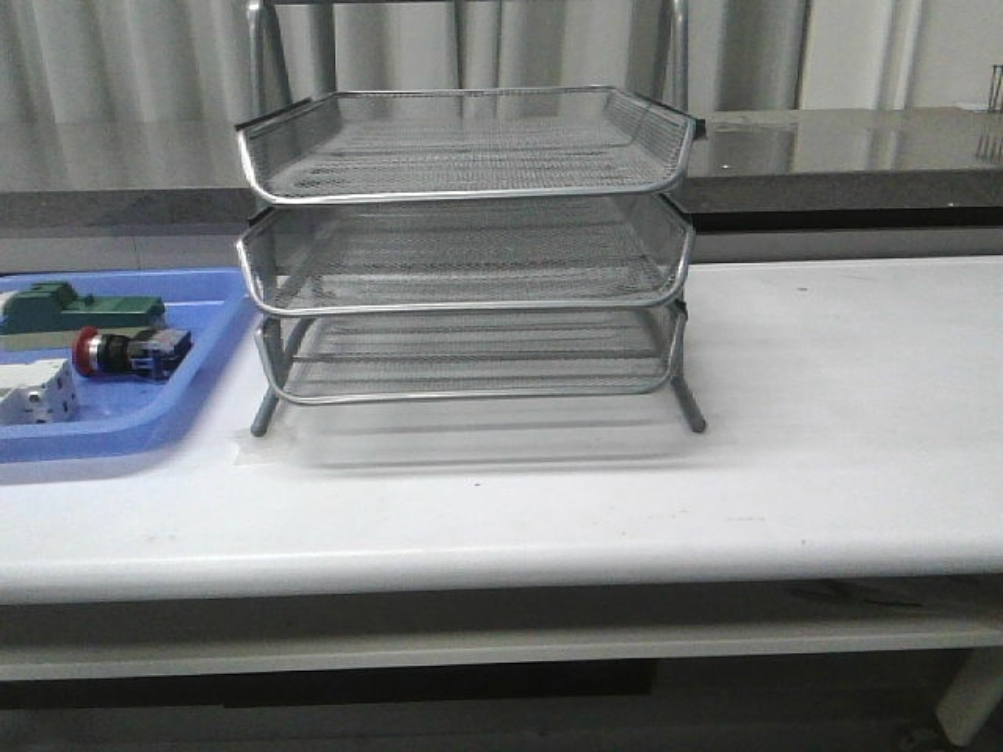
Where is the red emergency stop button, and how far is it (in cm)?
(148, 353), 57.0 cm
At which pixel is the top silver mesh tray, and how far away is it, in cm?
(452, 127), 71.5 cm
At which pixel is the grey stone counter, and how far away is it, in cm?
(778, 162), 140.6 cm
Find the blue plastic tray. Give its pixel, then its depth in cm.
(119, 417), 53.6 cm
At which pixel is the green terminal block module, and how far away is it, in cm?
(49, 317), 62.5 cm
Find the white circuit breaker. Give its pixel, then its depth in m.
(43, 392), 0.494 m
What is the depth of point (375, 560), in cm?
38.9
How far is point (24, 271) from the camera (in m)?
0.83
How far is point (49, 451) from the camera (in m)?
0.47
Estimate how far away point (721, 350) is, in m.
0.62
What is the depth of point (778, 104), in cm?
136.9
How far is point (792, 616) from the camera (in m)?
0.57
